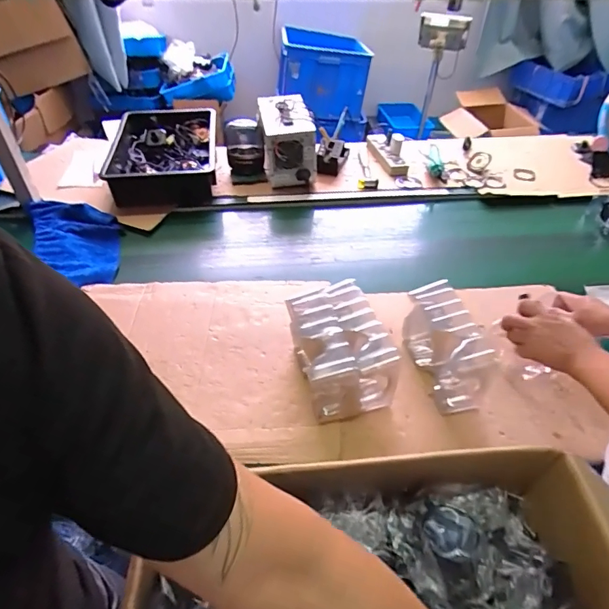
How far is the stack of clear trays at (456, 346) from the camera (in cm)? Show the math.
Opposite edges: (412, 290), (476, 408)
True size: about 22.6 cm
Size in the image = sqrt((476 - 412)^2 + (408 - 290)^2) = 134 px
Focal length: about 430 px
Depth = focal length * true size / size in the image = 430 * 22.6 / 134 = 72.5 cm
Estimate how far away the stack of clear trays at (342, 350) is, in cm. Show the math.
Opposite edges: (326, 286), (367, 412)
True size: about 21.5 cm
Size in the image = sqrt((367 - 326)^2 + (412 - 286)^2) = 133 px
Depth = focal length * true size / size in the image = 430 * 21.5 / 133 = 69.5 cm
